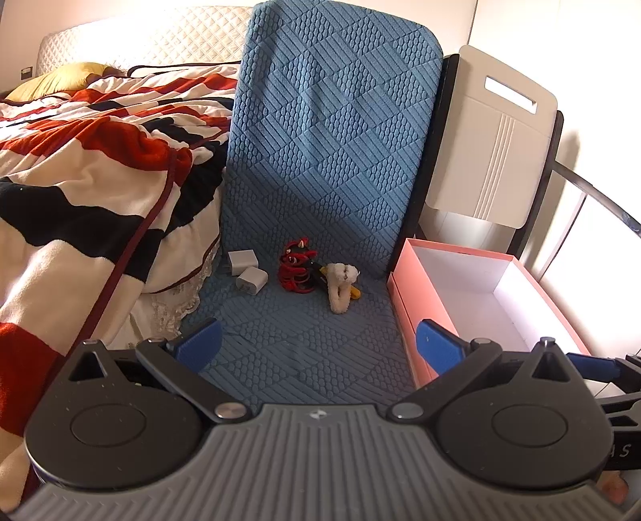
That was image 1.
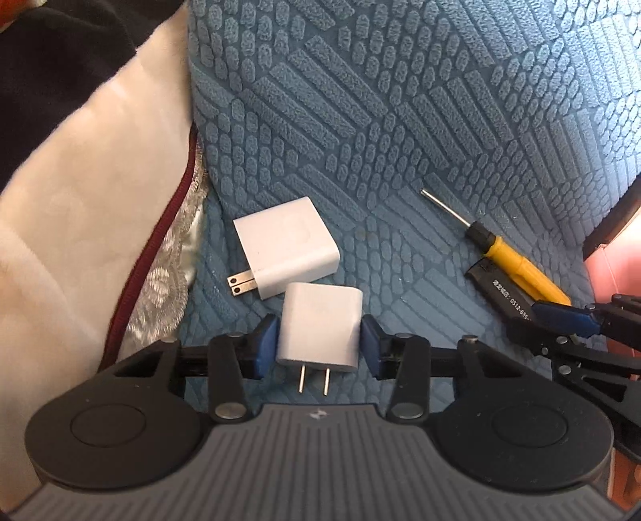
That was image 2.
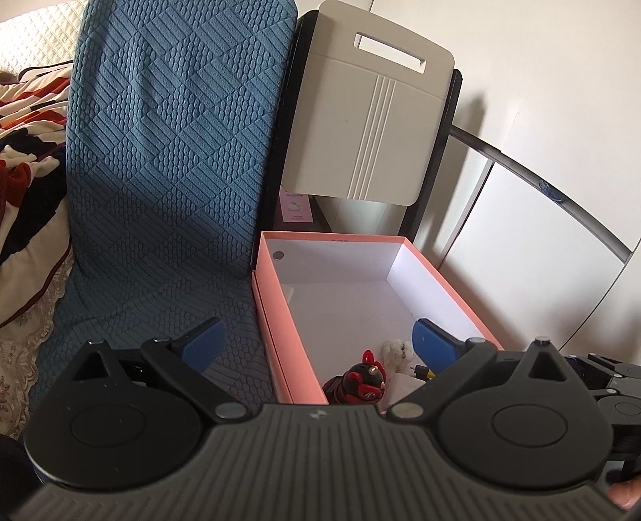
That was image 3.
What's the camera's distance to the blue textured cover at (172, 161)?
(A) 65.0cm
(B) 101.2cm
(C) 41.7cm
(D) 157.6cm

(C)

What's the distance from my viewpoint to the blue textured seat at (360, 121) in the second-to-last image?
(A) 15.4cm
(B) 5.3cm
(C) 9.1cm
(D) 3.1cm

(A)

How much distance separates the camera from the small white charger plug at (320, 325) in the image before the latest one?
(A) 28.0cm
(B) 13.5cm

(B)

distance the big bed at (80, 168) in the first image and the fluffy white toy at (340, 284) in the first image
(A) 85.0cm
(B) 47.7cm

(B)

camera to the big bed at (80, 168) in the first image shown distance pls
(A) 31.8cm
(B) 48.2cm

(A)

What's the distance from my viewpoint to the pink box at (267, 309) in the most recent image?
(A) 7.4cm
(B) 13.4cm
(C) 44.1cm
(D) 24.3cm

(C)

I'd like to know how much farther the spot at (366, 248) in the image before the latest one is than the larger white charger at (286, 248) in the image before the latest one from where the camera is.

3.0cm

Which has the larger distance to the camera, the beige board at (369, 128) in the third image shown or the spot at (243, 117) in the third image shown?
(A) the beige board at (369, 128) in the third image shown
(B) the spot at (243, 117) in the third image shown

(A)

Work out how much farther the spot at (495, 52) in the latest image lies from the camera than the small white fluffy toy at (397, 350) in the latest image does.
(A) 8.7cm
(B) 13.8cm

(A)

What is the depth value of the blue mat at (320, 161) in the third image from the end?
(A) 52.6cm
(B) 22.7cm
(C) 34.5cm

(A)

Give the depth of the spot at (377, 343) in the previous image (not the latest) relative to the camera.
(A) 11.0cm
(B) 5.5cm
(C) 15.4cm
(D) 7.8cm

(A)

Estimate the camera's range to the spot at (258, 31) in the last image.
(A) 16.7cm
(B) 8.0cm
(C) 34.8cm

(C)

